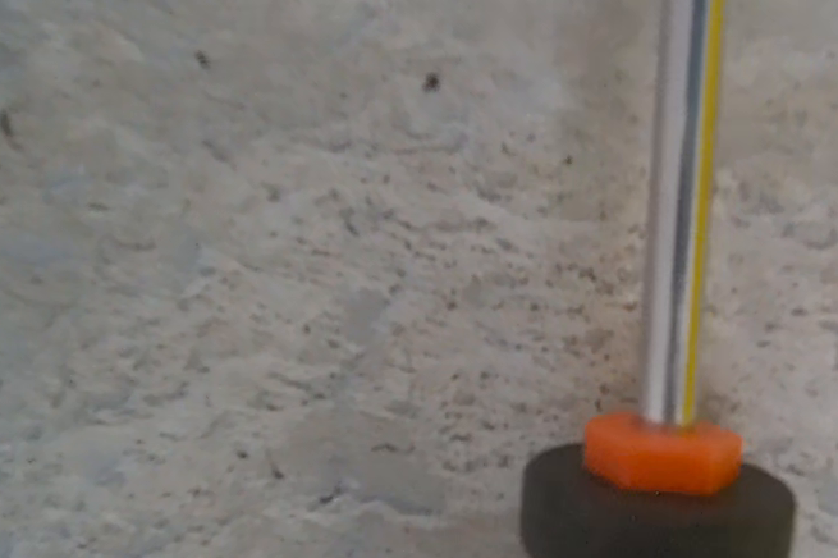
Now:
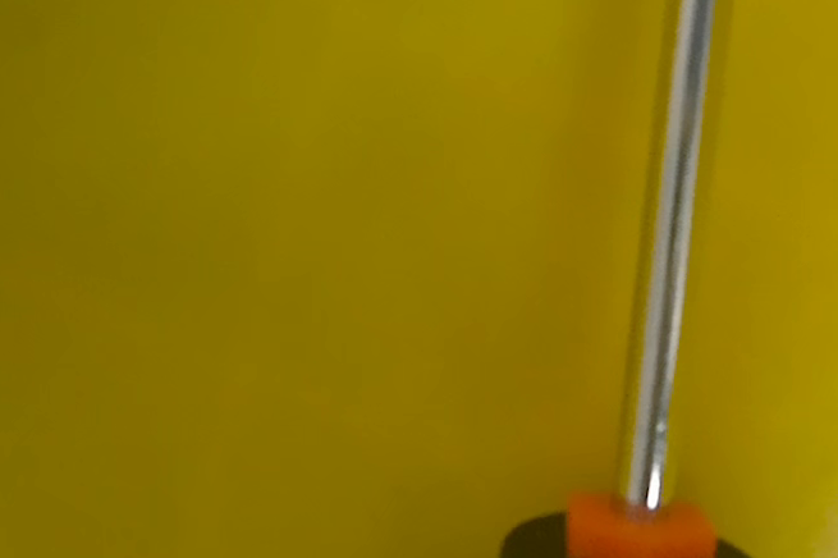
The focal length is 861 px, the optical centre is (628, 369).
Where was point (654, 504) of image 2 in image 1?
moved
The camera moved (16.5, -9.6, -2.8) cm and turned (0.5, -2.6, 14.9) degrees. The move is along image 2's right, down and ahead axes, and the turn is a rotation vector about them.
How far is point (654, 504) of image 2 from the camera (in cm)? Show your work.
In image 1: it moved, so can't triangulate
Depth ~ 8.2 cm
